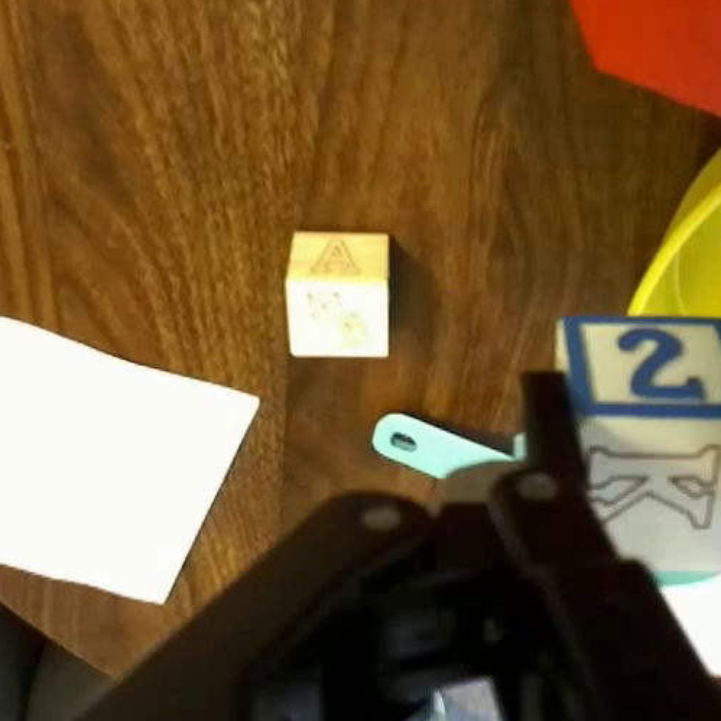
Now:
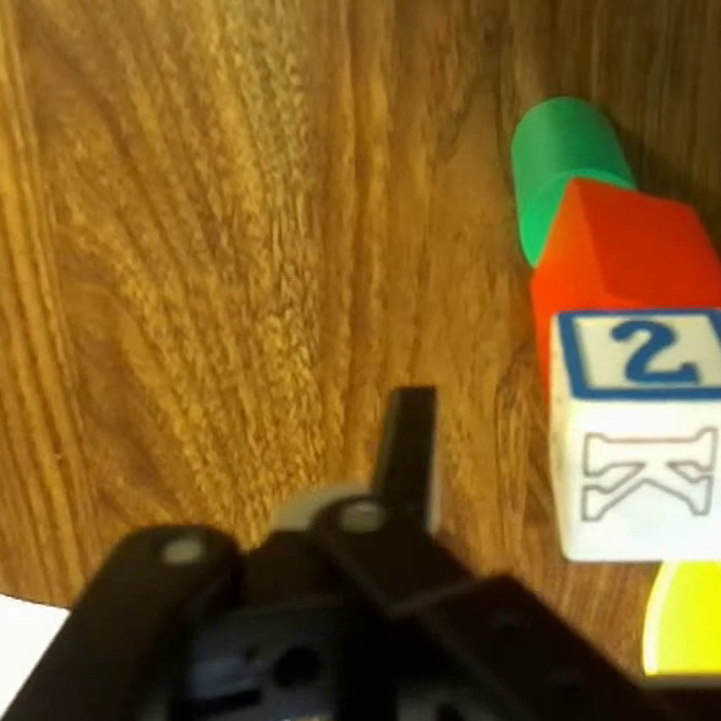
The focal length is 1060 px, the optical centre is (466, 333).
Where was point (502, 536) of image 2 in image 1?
[466, 268]
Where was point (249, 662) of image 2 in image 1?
on the gripper
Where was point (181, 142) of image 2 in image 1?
out of view
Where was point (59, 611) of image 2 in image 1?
[0, 319]
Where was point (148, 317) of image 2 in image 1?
out of view
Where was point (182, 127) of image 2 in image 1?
out of view
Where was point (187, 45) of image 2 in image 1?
out of view
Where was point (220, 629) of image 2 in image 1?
on the gripper
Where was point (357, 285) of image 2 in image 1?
out of view
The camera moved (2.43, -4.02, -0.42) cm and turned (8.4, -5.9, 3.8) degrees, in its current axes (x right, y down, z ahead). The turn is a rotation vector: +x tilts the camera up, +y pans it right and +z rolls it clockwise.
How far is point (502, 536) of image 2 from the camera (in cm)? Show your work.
In image 1: (466, 268)
Lens distortion: small
Corrected for the turn = (466, 268) rotated by (-8.4, 5.9, -3.8) degrees = (577, 420)
Parallax in y = 420 - 536 = -116 px
Pixels from centre = 420 - 333 = 87 px
Depth = (focal length × move down - pixels from centre × move ahead) / parallax = (1060 × (-4.02) - 87 × (-0.42)) / (-116) = (-4261.2 - (-36.54)) / (-116) = -4224.66 / (-116) = 36.4 cm
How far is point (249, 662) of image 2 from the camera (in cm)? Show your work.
In image 1: it moves with the camera, so can't triangulate
Depth ≈ 11.3 cm
